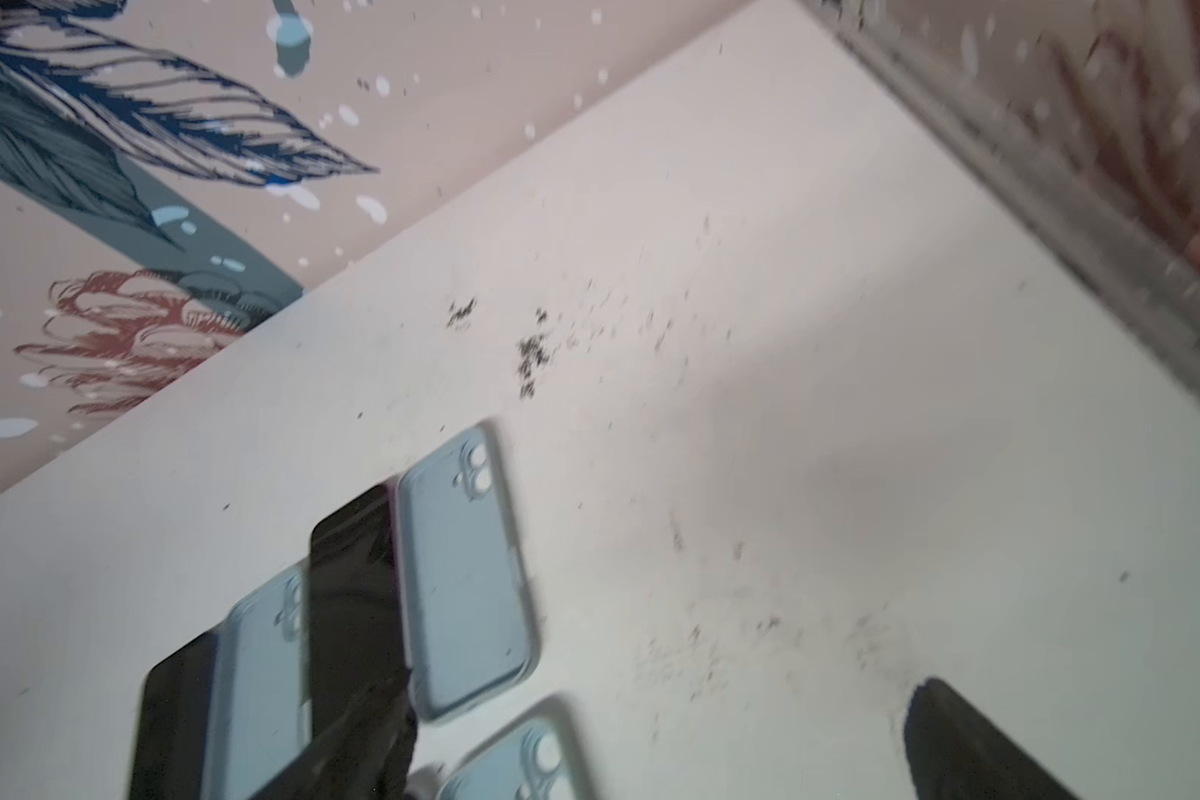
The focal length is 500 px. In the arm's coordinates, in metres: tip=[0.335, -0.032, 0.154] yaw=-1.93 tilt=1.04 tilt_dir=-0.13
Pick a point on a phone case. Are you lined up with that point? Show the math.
Phone case: at (459, 563)
Going straight down, the gripper lands at: (784, 716)
Error right in the image: about -0.180 m
Error up in the image: about 0.078 m
Image right, in the arm's axes = (cos(yaw), sin(yaw)) = (cos(-1.93), sin(-1.93)) = (-0.352, -0.936)
Image up, in the arm's axes = (-sin(yaw), cos(yaw)) = (0.936, -0.352)
Move = error right * image right + error up * image up = -0.180 * (-0.352, -0.936) + 0.078 * (0.936, -0.352) = (0.136, 0.141) m
Target = tip + move = (0.335, -0.032) + (0.136, 0.141) = (0.471, 0.109) m
Length of the move = sqrt(0.136^2 + 0.141^2) = 0.196 m
Lined up (within 0.02 m)? 0.196 >= 0.02, so no
